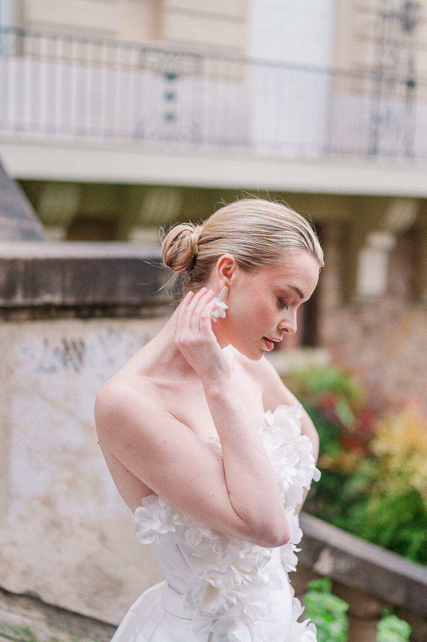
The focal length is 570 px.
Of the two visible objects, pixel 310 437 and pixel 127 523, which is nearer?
pixel 310 437

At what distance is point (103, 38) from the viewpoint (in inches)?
261

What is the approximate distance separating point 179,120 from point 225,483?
6491 mm

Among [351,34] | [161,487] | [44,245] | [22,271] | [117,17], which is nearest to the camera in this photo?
[161,487]

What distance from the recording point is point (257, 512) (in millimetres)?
1184

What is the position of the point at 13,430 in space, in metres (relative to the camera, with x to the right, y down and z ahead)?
(-0.77, 0.42, 2.18)

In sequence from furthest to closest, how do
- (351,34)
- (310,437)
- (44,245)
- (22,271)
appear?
(351,34) → (44,245) → (22,271) → (310,437)

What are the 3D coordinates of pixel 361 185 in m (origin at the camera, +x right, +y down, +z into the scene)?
(1.91, -1.75, 7.35)

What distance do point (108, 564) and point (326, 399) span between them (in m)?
5.03

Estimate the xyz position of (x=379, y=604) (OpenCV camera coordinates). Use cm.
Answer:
(76, 130, 261)

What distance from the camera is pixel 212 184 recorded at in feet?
22.0

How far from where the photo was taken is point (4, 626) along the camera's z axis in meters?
2.10

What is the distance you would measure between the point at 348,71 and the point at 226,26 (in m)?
1.73

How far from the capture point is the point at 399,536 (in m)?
4.45

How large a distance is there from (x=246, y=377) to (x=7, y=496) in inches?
45.1

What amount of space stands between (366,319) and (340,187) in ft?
7.76

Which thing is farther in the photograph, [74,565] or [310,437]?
[74,565]

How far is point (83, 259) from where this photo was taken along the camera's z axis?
86.4 inches

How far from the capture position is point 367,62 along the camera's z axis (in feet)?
26.2

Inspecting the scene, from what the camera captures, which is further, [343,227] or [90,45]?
[343,227]

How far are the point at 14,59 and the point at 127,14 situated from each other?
1.54 metres

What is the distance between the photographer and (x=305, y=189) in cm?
715

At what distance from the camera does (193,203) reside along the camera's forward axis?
24.2ft
